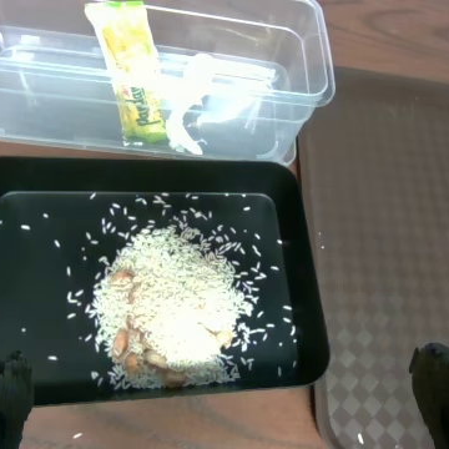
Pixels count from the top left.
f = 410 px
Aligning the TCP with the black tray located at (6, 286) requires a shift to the left.
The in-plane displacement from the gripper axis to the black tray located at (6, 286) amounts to 16.6 cm left and 11.0 cm down.
